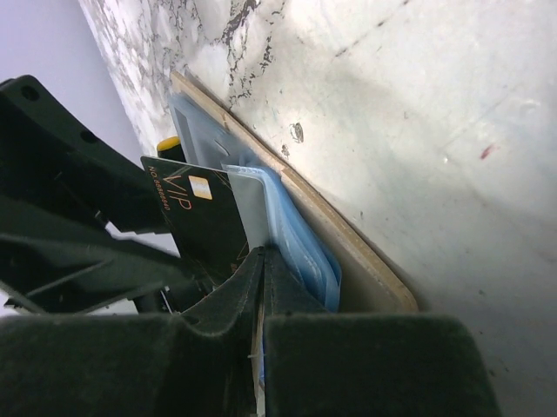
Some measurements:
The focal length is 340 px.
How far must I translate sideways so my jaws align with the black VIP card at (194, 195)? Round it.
Left: 0.03 meters
